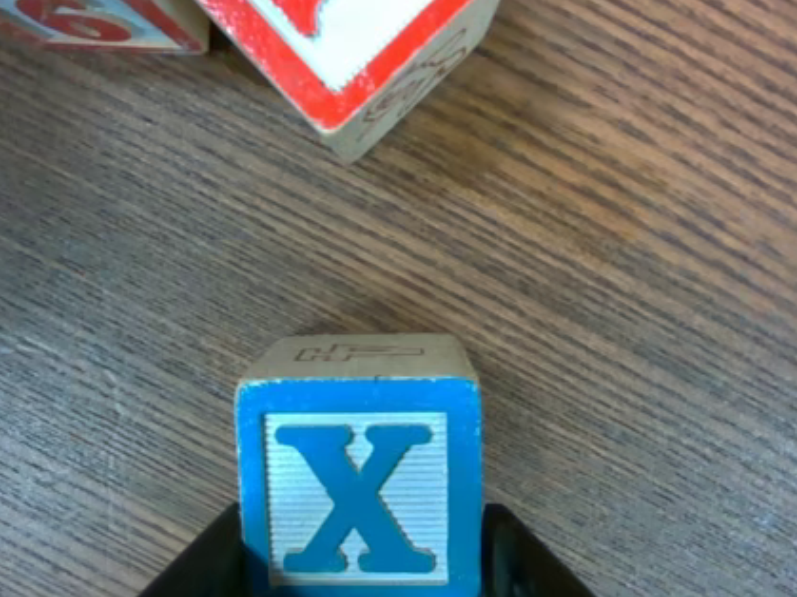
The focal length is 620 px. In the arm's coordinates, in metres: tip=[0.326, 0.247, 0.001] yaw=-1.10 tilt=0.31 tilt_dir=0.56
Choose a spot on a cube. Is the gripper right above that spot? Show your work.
Cube: at (356, 404)
Going straight down, the gripper lands at: (367, 532)
Offset right in the picture ≈ -0.001 m
Offset up in the picture ≈ 0.024 m
Picture right, in the arm's axes = (cos(yaw), sin(yaw)) = (cos(-1.10), sin(-1.10)) = (0.454, -0.891)
Picture up, in the arm's axes = (-sin(yaw), cos(yaw)) = (0.891, 0.454)
Move = offset right × picture right + offset up × picture up = -0.001 × (0.454, -0.891) + 0.024 × (0.891, 0.454) = (0.021, 0.012) m
Target = tip + move = (0.326, 0.247) + (0.021, 0.012) = (0.347, 0.259) m
Distance to move = √(0.021² + 0.012²) = 0.024 m
Lined up (within 0.02 m)? 0.024 ≥ 0.02, so no
